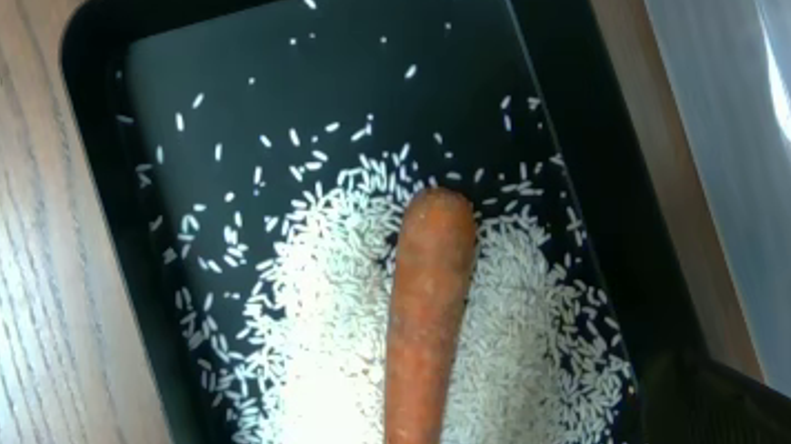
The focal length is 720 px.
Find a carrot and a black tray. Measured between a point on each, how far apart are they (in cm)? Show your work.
Carrot: pixel (438, 223), depth: about 25.9 cm
Black tray: pixel (196, 27), depth: about 28.1 cm
Gap across the image: about 11.6 cm
Depth gap = 28.1 - 25.9 = 2.2 cm
Straight-line distance = sqrt(gap across the image^2 + depth gap^2) = sqrt(11.6^2 + 2.2^2) = 11.8 cm
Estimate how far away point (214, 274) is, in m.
0.273
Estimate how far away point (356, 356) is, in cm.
27.6
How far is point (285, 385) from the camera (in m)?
0.272
